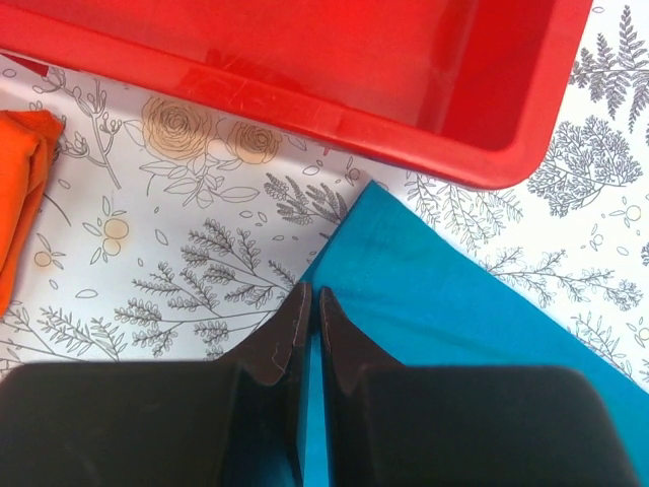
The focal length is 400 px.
Q1. Let me know the depth of the spot at pixel (89, 293). In centimeters, please.
A1. 21

Q2. Is the spot at pixel (503, 50) more remote from the camera than the spot at pixel (625, 43)? Write 1 for yes and 0 for no.
A2. 0

Q3. What distance separates the spot at pixel (628, 439) from the camera in centimeters?
A3. 23

Q4. How far is the spot at pixel (320, 170) from me, looking through this camera in centimeters?
A4. 21

Q5. What's the depth to the spot at pixel (71, 47) in centimeters?
A5. 13

Q6. what is distance of the spot at pixel (443, 280) to the camera
In centimeters, please.
A6. 22

